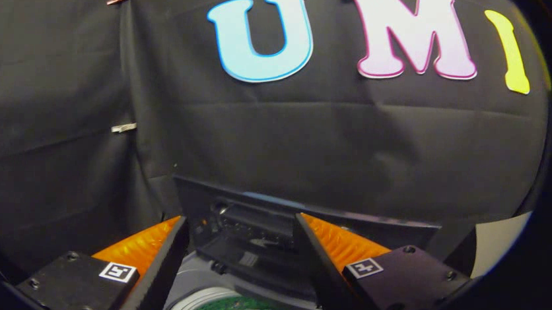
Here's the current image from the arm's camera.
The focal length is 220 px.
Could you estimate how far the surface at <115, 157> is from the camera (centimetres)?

74.7 cm

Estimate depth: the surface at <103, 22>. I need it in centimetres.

54.8 cm

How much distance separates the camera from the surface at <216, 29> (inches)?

21.4 in

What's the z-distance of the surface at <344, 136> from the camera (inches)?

21.5 in

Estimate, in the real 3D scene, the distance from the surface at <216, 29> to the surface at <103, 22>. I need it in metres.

0.617 m

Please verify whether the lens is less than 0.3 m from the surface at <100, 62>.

Nope

